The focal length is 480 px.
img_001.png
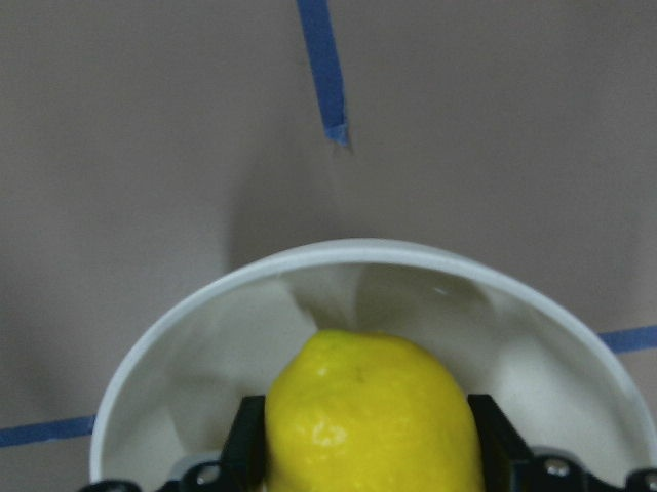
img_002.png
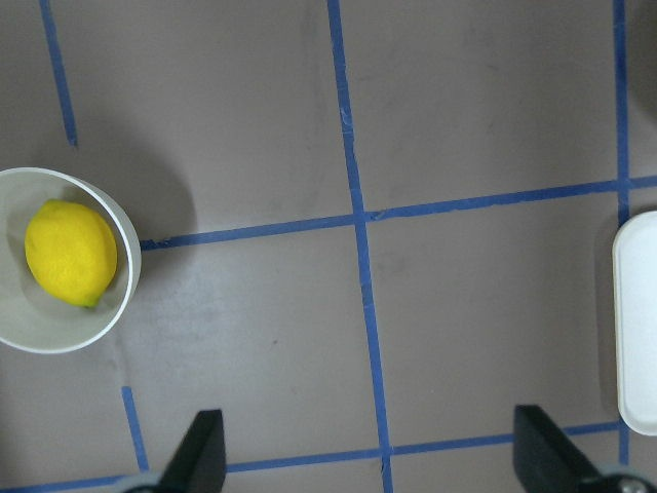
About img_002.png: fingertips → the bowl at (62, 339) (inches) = 13
